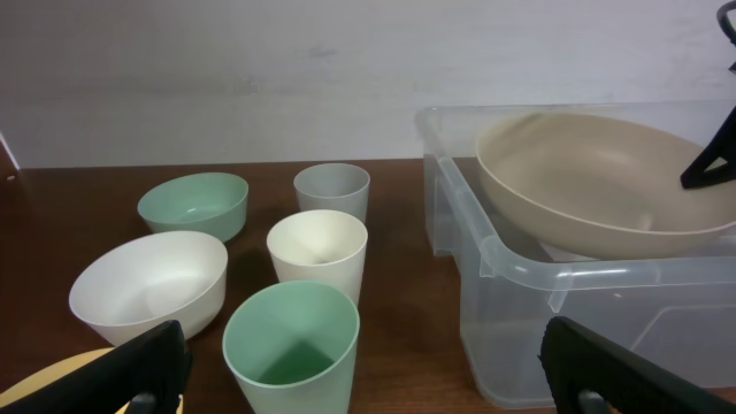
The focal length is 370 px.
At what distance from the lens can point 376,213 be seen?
48.4 cm

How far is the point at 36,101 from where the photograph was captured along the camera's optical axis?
567 mm

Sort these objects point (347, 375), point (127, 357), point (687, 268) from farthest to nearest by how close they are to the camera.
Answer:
1. point (347, 375)
2. point (687, 268)
3. point (127, 357)

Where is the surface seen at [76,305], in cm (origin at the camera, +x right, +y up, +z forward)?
(-22.2, -7.4, 28.0)

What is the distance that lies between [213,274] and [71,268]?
0.595ft

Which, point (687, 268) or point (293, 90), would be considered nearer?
point (687, 268)

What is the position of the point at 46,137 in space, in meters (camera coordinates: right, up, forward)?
(-0.520, 0.114, 0.595)

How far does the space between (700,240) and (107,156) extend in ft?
2.483

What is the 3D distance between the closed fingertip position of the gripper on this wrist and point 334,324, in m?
0.165

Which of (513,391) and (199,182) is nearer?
(513,391)

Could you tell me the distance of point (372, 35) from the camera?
530mm

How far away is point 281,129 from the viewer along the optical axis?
596 mm

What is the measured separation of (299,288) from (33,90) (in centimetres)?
60.2

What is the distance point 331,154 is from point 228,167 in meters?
0.170

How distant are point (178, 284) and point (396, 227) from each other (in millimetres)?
242

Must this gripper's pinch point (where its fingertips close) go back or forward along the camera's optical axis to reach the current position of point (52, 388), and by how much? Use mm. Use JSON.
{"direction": "back", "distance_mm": 33}

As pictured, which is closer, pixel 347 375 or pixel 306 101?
pixel 347 375

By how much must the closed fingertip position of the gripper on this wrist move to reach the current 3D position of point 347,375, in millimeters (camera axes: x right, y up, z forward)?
(-11, -61, 116)

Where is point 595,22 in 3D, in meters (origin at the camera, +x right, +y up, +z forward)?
(0.323, 0.266, 0.528)

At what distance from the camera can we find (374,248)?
418mm

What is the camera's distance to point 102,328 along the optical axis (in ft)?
0.862

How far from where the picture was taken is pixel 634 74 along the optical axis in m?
0.567

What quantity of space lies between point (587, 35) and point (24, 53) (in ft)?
2.665

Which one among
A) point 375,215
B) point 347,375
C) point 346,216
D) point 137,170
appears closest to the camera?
point 347,375

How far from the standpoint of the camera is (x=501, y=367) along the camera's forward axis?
228 millimetres

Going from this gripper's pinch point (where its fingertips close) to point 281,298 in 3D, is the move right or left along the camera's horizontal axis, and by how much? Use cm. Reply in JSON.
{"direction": "left", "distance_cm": 5.7}

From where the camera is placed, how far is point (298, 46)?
0.535m
